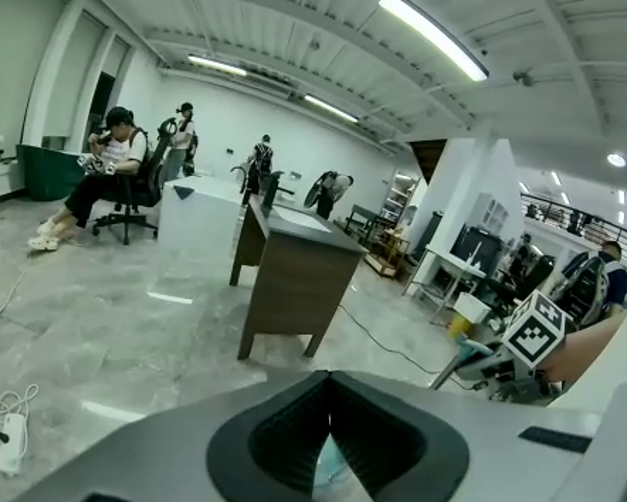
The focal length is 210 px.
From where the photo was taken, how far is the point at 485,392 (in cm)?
128.4

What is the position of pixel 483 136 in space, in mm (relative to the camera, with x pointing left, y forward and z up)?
(-2316, 2318, 1636)

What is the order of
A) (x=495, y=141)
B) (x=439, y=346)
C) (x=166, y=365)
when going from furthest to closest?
(x=495, y=141) > (x=439, y=346) > (x=166, y=365)

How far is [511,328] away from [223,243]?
2.100 meters

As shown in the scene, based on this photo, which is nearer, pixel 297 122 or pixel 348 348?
pixel 348 348

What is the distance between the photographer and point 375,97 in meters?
3.409

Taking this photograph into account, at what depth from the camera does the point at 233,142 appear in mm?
4633

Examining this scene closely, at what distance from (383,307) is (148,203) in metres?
2.550

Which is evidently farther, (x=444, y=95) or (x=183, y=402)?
(x=444, y=95)

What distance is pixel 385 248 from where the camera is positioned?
3.661 metres

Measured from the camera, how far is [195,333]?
1.062 metres

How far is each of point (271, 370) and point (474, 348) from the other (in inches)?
39.27

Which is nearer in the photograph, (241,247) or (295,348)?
(295,348)

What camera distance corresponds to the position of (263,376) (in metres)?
0.976

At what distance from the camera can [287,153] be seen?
499.3cm

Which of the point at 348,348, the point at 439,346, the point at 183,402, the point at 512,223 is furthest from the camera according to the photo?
the point at 512,223

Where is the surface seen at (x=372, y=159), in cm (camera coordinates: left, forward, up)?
(-153.3, 536.8, 244.3)

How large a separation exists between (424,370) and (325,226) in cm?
134.1

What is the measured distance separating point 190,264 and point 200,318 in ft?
2.216

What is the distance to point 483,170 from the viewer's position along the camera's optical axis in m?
2.413

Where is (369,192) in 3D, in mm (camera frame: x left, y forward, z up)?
(-1505, 5632, 1613)

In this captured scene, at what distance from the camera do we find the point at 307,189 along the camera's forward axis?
5383 millimetres

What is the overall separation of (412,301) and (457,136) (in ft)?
9.020
